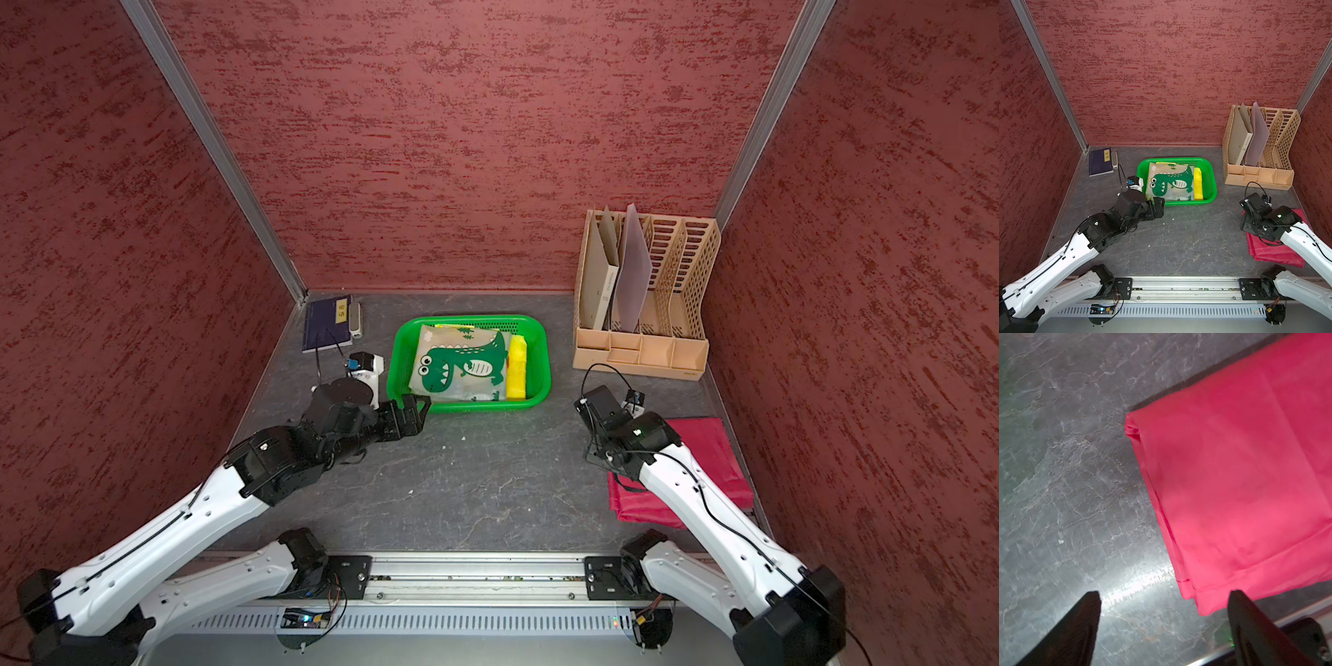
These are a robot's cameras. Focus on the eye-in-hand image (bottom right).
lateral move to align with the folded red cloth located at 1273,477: 0.104 m to the right
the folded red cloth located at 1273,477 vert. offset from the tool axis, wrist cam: 0.025 m up
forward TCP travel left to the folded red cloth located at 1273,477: 0.102 m
